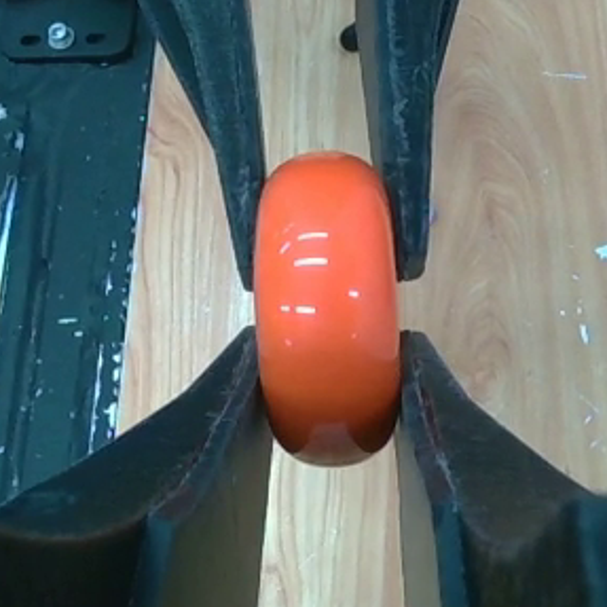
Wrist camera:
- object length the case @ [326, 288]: 4.7 cm
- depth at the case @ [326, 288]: 11.4 cm
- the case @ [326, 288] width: 2.0 cm
